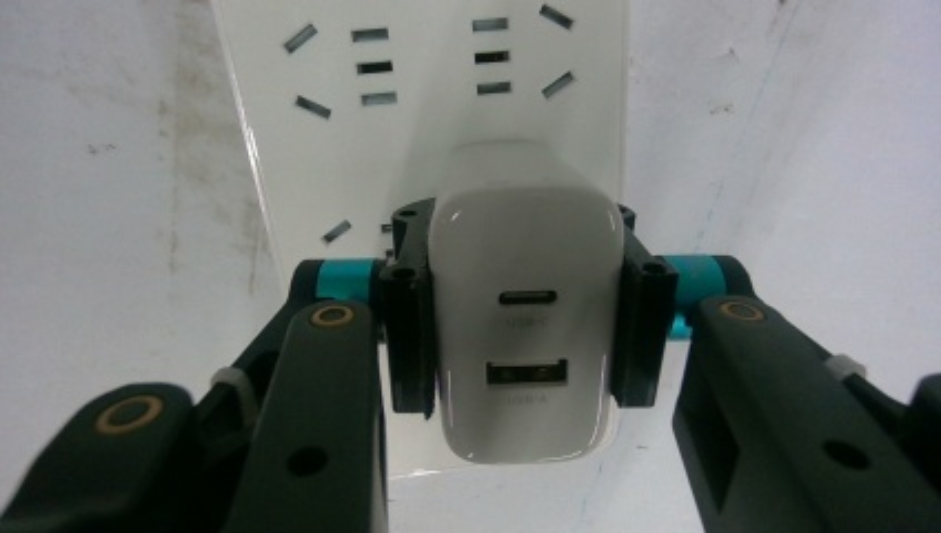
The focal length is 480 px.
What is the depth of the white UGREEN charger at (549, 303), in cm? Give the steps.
Physical span ≈ 2.8 cm
Opposite edges: (436, 303), (615, 303)
Span in the image = 615 - 436 = 179 px
Depth = focal length · physical span / span in the image = 480 · 2.8 / 179 = 7.5 cm
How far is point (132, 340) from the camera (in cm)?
15.2
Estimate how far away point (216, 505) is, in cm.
5.3
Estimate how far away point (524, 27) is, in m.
0.102
